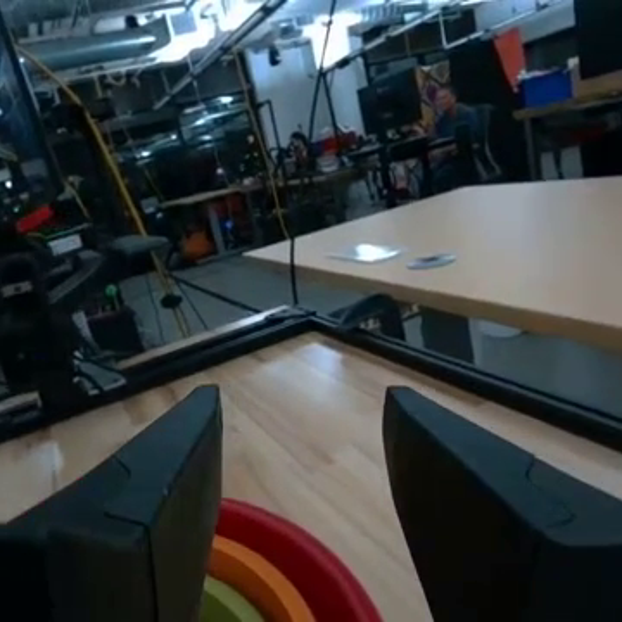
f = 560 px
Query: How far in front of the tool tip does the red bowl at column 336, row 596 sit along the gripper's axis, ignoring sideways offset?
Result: The fingertips would draw even with the red bowl at column 336, row 596 after a forward move of 5.8 centimeters.
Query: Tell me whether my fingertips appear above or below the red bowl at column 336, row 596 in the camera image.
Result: The fingertips appear above the red bowl at column 336, row 596 in the camera image.
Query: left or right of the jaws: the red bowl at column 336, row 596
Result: In the photo, the red bowl at column 336, row 596 is found to the right of the gripper.
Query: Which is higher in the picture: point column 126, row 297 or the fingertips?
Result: Point column 126, row 297 is higher in the picture.
